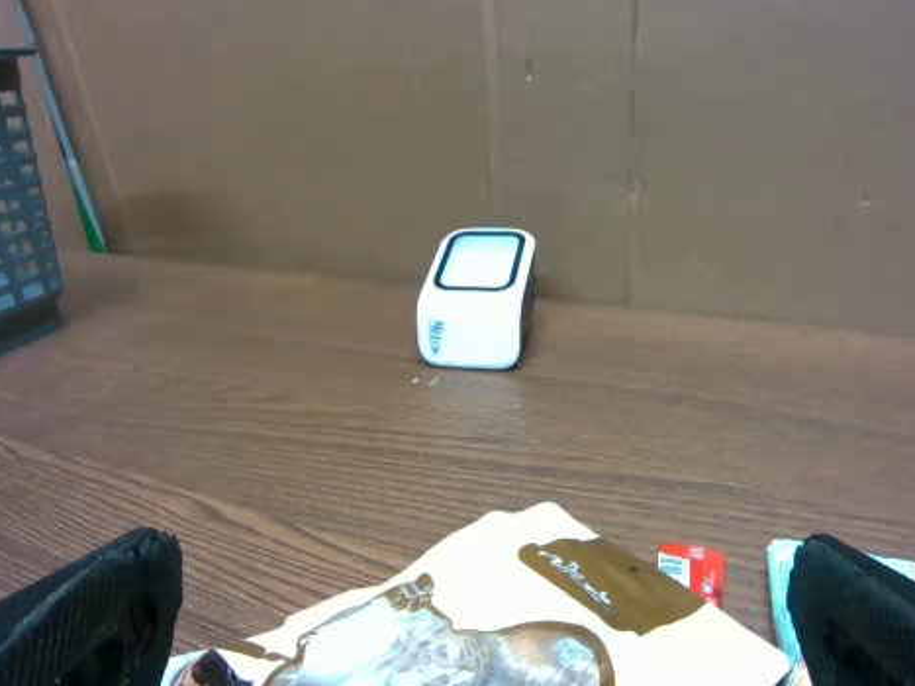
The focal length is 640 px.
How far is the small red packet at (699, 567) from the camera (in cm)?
30.7
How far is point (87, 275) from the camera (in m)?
0.867
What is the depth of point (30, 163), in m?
0.626
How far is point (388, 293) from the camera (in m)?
0.729
